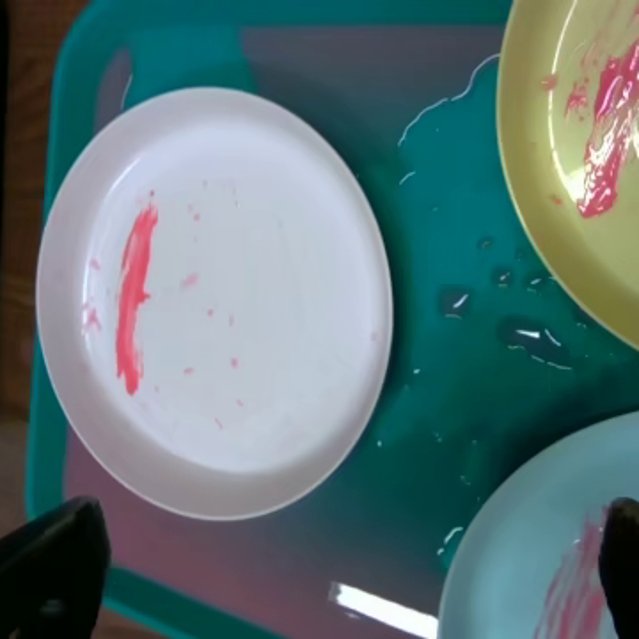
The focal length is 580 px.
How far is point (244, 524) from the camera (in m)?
0.272
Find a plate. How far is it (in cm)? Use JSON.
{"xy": [217, 290], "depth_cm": 26.6}
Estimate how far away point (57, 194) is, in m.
0.273
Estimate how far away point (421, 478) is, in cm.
23.7
